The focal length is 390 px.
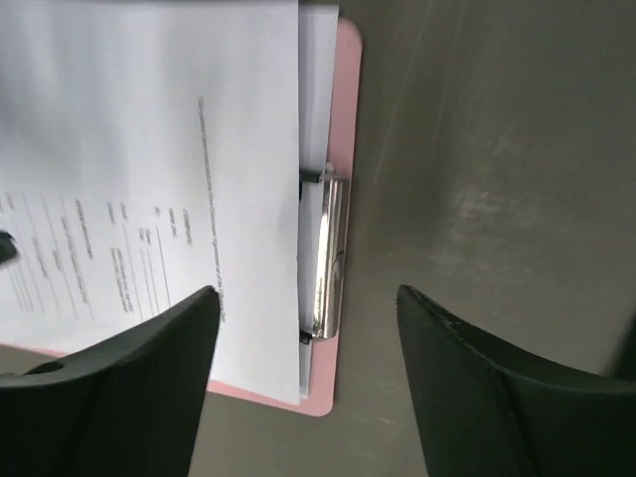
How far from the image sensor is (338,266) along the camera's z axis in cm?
21.5

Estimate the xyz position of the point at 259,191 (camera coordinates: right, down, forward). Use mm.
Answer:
(-31, -27, 208)

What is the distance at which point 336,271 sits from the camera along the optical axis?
21.6 centimetres

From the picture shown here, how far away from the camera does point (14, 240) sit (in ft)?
0.843

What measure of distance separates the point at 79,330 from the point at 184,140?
16.7 cm

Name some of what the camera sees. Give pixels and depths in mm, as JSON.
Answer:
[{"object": "pink clipboard", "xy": [345, 60], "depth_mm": 176}]

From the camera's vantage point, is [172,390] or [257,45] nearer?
[172,390]

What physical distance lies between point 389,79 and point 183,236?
14.1cm

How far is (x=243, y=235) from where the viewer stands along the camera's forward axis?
0.220 meters

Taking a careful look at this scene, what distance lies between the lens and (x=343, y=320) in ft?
0.746

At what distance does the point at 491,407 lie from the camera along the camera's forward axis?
73 millimetres

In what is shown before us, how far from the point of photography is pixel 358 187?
0.197 meters

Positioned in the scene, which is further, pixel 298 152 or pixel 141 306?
pixel 141 306

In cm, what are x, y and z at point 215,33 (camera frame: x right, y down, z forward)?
(-4.9, -9.9, 18.4)

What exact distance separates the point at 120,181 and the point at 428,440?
20.6 cm

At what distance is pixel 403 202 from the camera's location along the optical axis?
0.639 ft

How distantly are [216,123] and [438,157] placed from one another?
113mm

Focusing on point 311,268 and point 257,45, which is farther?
point 311,268
